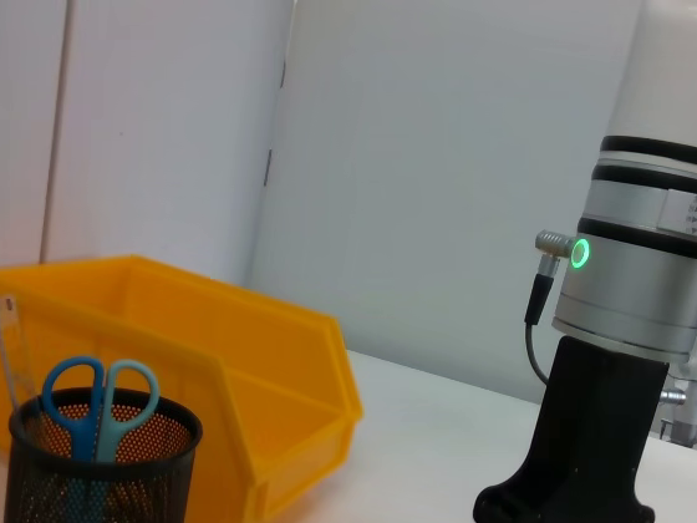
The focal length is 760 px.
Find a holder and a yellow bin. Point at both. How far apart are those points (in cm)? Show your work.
Holder: pixel (95, 511), depth ≈ 31.5 cm
Yellow bin: pixel (258, 374), depth ≈ 55.1 cm
Gap in the image plane ≈ 4.8 cm
Depth gap = 55.1 − 31.5 = 23.6 cm
Total distance = √(gap in the image plane² + depth gap²) = √(4.8² + 23.6²) = 24.1 cm
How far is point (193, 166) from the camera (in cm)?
72.6
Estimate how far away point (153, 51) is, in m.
0.61
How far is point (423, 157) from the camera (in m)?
0.85
